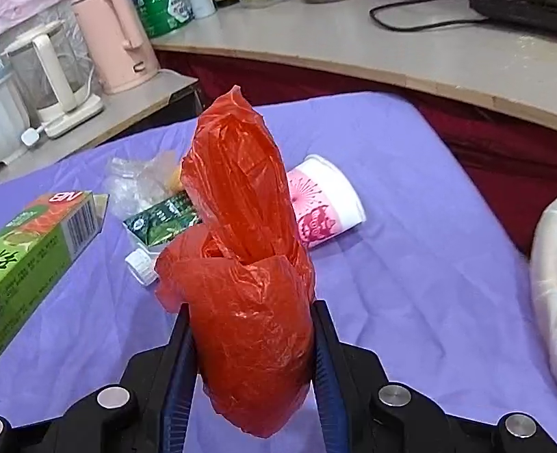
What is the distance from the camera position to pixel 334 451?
75 millimetres

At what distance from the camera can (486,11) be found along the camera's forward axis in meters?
0.507

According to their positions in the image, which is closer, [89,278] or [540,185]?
[89,278]

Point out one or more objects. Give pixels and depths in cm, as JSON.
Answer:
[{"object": "pink paper cup", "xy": [324, 204], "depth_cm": 30.0}, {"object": "crumpled red bag", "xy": [245, 273], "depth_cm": 10.0}, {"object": "green carton", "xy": [163, 218], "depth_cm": 32.2}]

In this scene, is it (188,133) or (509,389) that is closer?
(509,389)

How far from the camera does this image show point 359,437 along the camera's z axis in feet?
0.234

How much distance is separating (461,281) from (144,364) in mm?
243

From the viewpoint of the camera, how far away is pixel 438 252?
0.983ft

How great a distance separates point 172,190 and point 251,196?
0.262m

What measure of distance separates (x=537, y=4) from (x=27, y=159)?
93.5 centimetres

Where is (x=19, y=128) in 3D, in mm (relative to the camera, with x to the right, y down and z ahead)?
(-529, -197, 736)

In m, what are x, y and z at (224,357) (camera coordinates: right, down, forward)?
(-0.012, 0.031, 0.096)

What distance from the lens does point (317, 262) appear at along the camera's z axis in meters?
0.317

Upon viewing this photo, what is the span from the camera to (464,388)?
217mm

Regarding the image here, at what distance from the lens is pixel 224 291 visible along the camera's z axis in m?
0.100

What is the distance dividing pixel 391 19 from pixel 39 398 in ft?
2.297

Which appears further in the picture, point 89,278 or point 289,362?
point 89,278

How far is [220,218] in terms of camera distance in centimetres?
10.9
